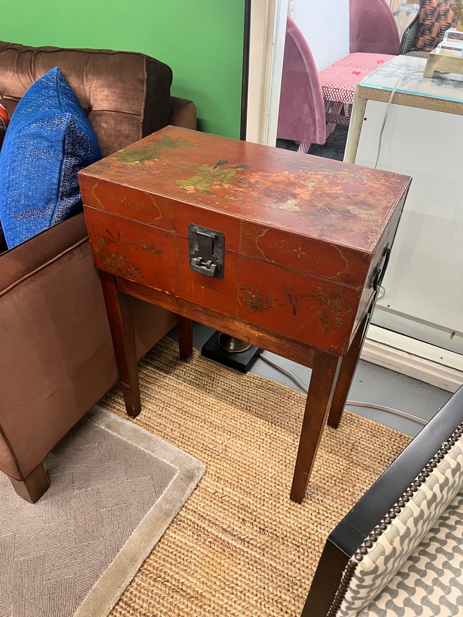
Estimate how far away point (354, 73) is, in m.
1.238
